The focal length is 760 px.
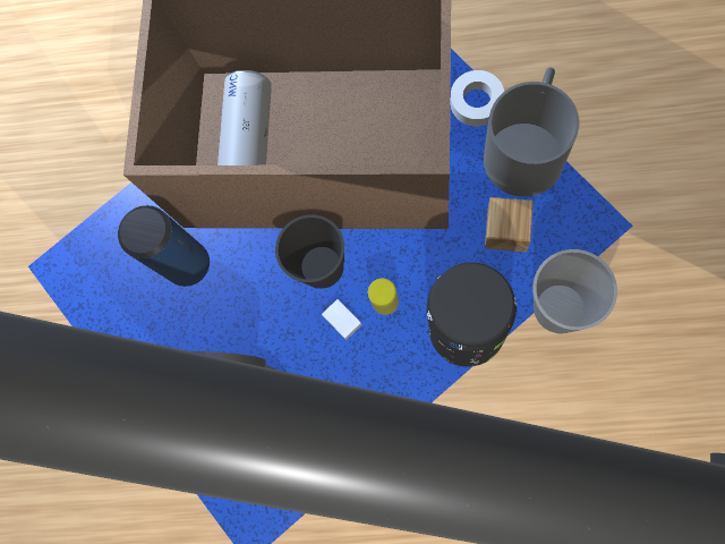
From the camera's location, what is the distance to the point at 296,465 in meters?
0.351

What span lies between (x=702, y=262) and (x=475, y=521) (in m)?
0.542

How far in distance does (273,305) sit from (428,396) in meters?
0.195

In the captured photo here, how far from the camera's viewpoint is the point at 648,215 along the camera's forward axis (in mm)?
819

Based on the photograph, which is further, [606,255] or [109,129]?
[109,129]

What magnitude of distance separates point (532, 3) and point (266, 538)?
0.666m

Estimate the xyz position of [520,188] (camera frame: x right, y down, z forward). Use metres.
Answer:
(0.169, -0.089, 0.814)

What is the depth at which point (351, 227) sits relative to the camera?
2.766 feet

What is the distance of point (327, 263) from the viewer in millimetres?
838

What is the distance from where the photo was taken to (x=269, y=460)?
13.72 inches

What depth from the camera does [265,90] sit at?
85.4 cm

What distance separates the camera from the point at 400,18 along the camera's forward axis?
78.0 centimetres

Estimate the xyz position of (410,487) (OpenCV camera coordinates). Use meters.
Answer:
(0.023, 0.102, 0.362)

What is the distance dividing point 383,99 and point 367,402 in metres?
0.569

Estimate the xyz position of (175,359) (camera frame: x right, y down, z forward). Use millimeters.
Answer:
(-88, 41, 358)

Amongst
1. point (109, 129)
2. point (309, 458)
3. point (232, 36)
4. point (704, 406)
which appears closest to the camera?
point (309, 458)

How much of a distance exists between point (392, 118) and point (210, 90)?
0.725 ft

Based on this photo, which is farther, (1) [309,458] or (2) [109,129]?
(2) [109,129]

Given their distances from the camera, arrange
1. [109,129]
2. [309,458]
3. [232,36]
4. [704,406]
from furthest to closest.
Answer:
[109,129] > [232,36] > [704,406] > [309,458]

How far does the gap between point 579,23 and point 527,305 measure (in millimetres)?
338

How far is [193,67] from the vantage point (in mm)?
869

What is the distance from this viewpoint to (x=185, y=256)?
77.8 cm
